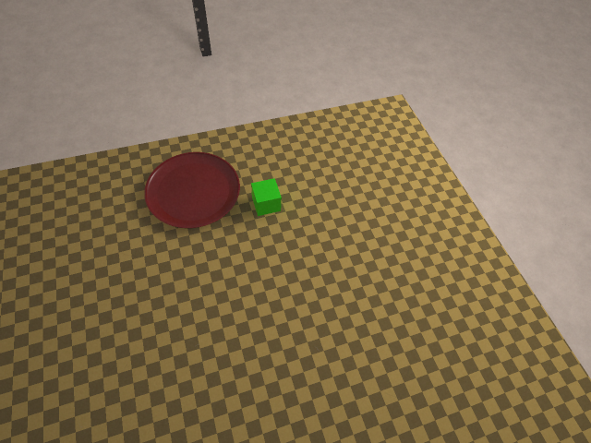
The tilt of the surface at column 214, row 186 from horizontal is 0 deg.
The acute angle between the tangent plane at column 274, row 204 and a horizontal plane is 90 deg.
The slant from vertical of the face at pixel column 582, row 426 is 90 deg.
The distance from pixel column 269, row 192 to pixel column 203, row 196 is 4 inches.
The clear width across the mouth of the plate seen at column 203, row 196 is 5 inches.
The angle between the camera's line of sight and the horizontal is 58 deg.
